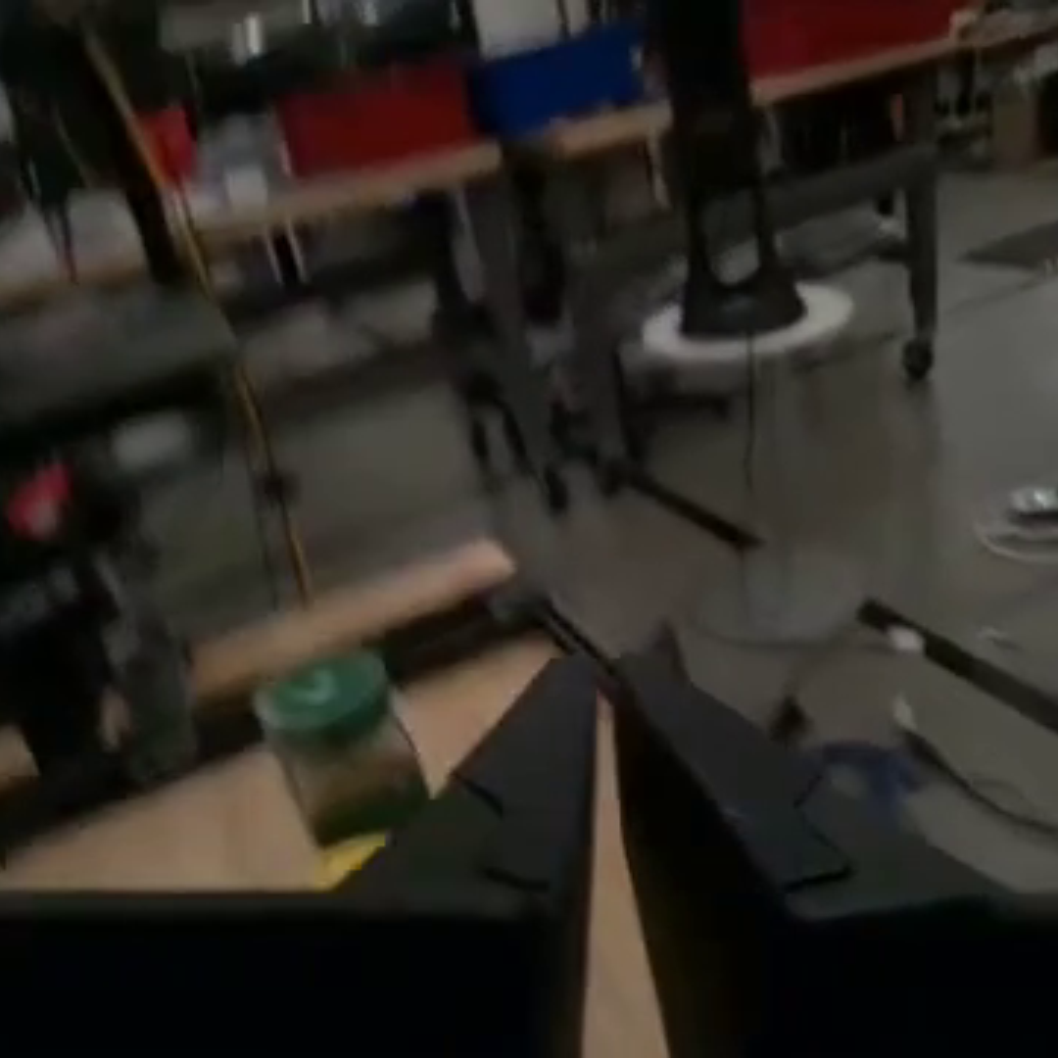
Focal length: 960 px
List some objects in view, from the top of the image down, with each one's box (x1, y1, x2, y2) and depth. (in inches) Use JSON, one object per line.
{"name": "blue storage bin", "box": [473, 21, 647, 138], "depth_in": 99.0}
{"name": "red storage bin", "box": [276, 56, 476, 176], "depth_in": 96.2}
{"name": "glass jar with green lid", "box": [256, 652, 429, 846], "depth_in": 12.3}

